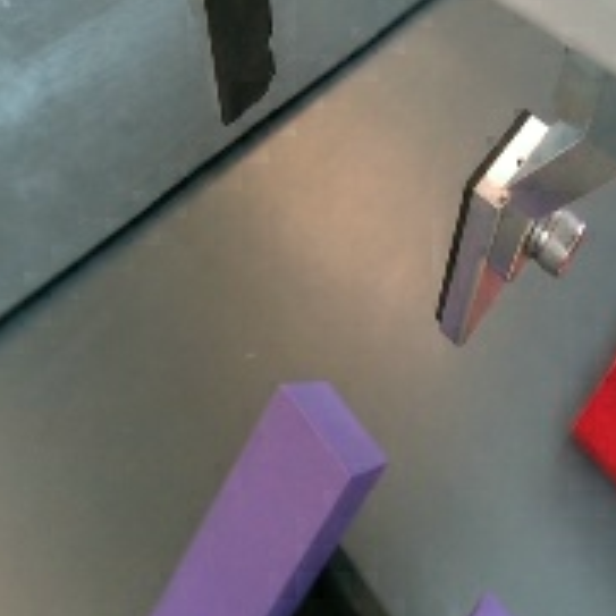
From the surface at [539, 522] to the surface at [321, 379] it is 11 centimeters.
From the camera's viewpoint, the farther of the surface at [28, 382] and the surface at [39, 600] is the surface at [28, 382].
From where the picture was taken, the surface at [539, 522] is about 23 centimeters away.
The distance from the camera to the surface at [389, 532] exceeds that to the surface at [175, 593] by 6 centimeters.
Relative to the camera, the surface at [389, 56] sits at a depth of 38 centimeters.
